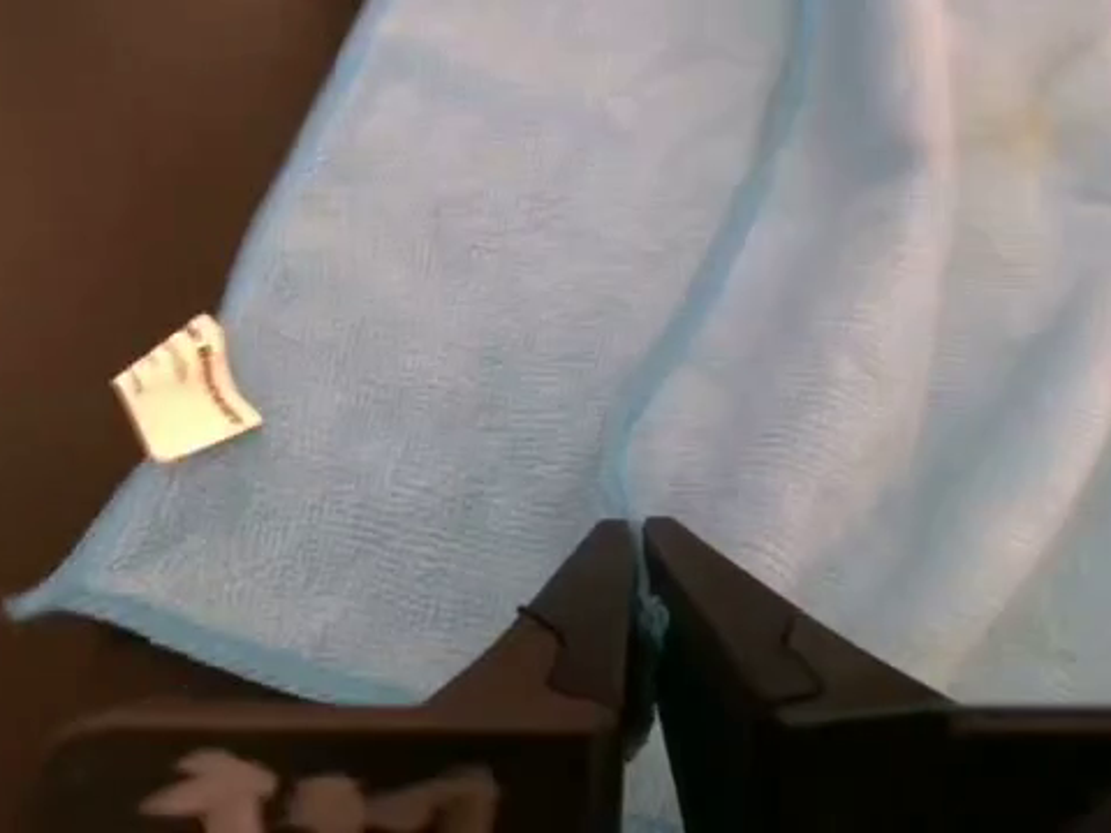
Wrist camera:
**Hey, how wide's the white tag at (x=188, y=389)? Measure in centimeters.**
2.0 centimeters

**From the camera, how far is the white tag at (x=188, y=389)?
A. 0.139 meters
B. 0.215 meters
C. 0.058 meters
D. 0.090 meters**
A.

